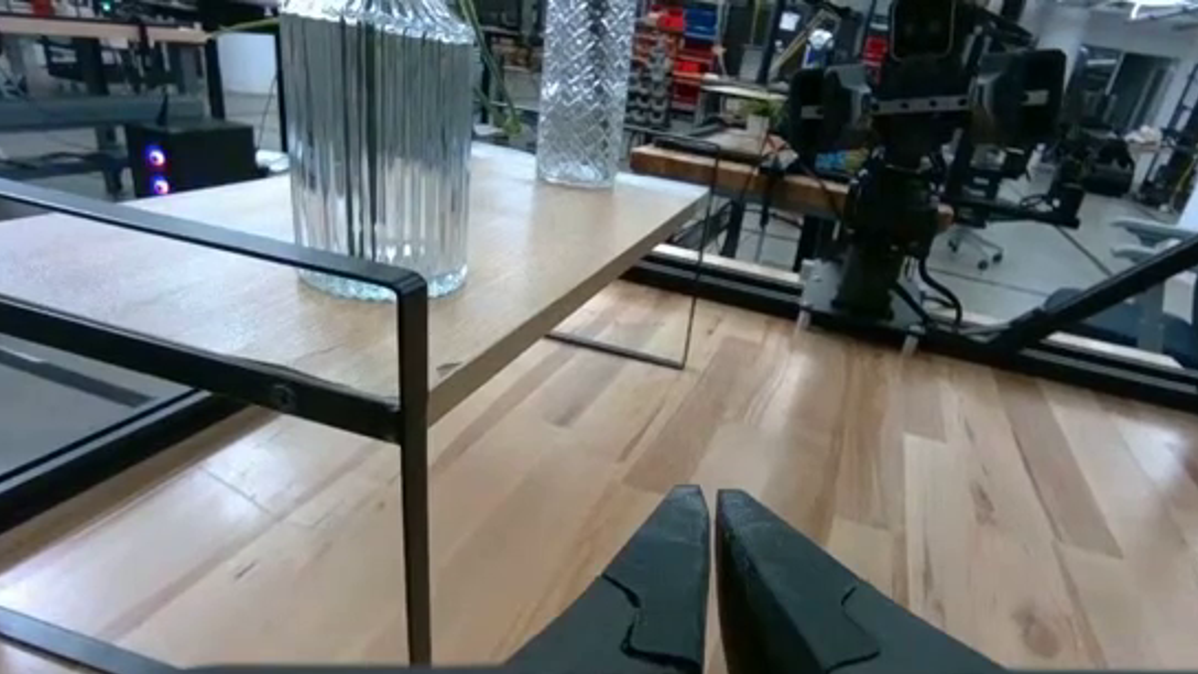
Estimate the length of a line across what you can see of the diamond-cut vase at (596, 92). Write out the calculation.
True span: about 5.3 cm
Endpoints: (543, 88), (626, 95)
Span in pixels = sqrt((626 - 543)^2 + (95 - 88)^2) = 83 px
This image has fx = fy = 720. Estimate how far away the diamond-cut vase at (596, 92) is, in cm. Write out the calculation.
Depth = focal length * true span / span in pixels = 720 * 5.3 / 83 = 46.0 cm
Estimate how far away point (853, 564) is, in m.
0.392
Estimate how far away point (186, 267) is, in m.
0.252
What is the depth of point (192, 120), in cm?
313.0
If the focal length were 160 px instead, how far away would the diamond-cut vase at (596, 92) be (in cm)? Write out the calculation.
Depth = focal length * true span / span in pixels = 160 * 5.3 / 83 = 10.2 cm
